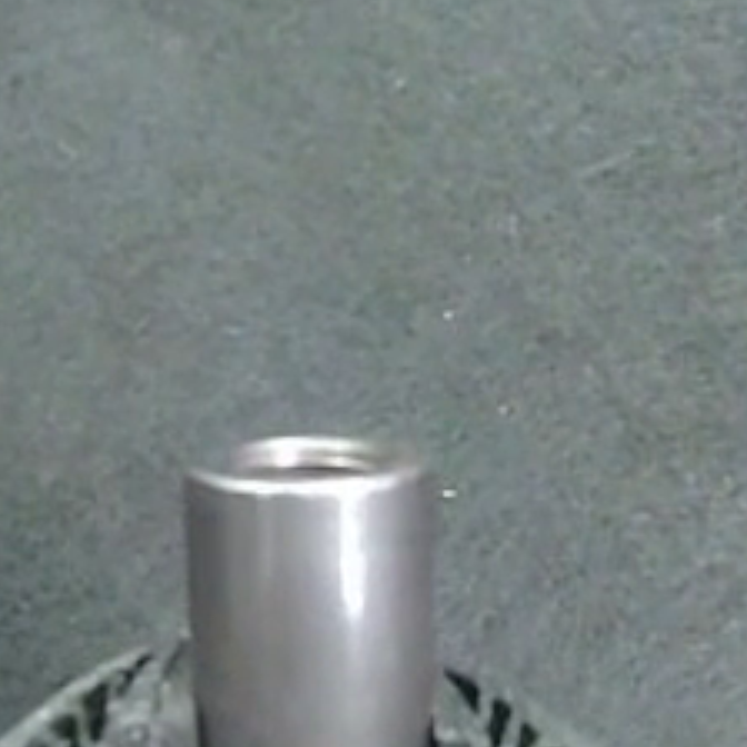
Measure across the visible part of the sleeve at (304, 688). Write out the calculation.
Real size ≈ 1.9 cm
Edge pixels: (195, 691), (431, 686)
Size in the image = √((431 - 195)² + (691 - 686)²) = 236 px
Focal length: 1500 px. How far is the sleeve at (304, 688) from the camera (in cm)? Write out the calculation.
Distance = focal length × real size / size in the image = 1500 × 1.9 / 236 = 12.1 cm
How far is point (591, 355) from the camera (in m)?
0.189
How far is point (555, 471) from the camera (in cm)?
18.5
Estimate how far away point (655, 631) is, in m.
0.181
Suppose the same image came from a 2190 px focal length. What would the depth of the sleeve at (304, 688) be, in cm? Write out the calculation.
Distance = focal length × real size / size in the image = 2190 × 1.9 / 236 = 17.6 cm
